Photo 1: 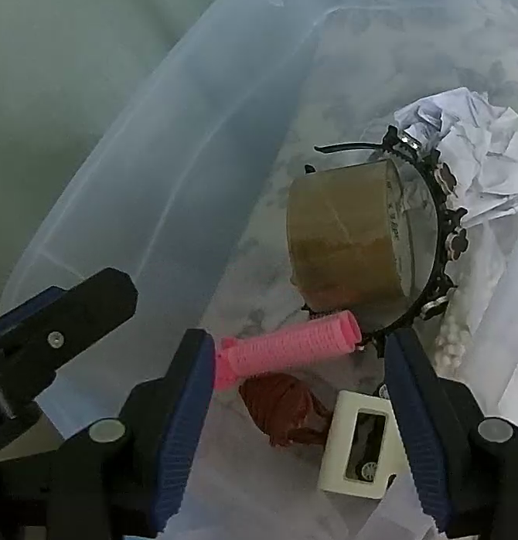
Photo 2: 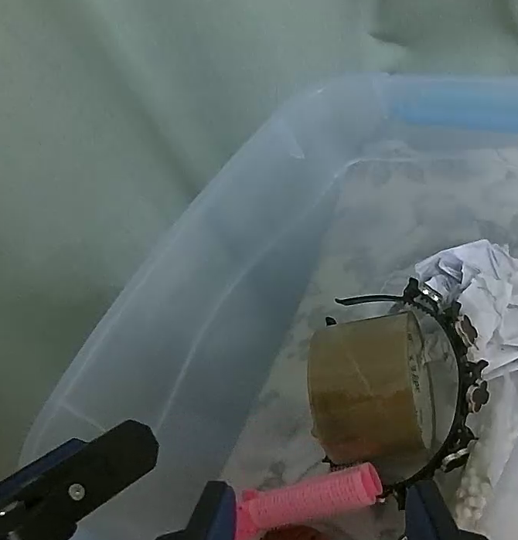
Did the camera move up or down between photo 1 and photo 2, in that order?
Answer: up
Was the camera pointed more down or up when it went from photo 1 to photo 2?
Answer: up
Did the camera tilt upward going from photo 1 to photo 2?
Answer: yes
